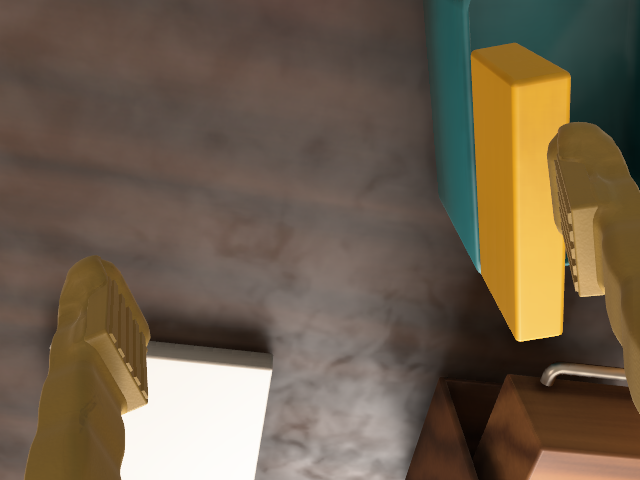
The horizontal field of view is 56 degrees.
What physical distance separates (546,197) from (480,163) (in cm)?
4.2

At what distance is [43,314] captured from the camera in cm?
40.6

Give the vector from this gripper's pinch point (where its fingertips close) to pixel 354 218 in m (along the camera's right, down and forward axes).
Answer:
(0.018, -0.013, 0.204)

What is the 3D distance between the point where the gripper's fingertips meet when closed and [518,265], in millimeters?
73

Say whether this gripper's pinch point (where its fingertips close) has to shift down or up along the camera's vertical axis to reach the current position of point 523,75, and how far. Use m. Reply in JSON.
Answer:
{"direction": "up", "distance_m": 0.050}

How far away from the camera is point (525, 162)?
19.0cm

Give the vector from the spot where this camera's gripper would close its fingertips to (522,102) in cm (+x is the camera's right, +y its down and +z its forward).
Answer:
(5.7, -4.1, 0.4)

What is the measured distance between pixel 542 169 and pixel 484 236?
60 millimetres

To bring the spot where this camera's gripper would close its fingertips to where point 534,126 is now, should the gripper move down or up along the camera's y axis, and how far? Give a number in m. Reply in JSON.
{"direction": "up", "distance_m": 0.035}

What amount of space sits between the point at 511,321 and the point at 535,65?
9.4 cm

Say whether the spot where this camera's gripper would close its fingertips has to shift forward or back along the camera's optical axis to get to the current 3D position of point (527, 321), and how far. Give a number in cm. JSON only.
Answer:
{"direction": "forward", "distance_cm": 4.3}

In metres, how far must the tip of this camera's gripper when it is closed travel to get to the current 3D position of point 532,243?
0.074

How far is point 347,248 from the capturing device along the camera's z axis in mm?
391

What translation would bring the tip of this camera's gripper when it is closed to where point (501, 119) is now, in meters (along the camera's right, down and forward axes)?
(0.055, -0.039, 0.019)

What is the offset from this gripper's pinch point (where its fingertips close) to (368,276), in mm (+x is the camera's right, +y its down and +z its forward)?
(28, 25, 225)

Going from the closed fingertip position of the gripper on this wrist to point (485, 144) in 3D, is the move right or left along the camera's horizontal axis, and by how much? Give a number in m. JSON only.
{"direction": "right", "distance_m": 0.057}

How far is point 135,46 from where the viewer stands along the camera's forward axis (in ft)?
1.069

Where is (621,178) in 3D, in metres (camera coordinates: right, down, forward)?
(0.071, -0.014, 0.140)

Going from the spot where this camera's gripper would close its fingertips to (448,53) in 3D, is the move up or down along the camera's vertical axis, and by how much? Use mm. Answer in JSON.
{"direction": "up", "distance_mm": 86}

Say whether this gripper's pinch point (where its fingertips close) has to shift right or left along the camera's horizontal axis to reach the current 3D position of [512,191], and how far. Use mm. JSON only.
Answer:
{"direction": "right", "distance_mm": 59}
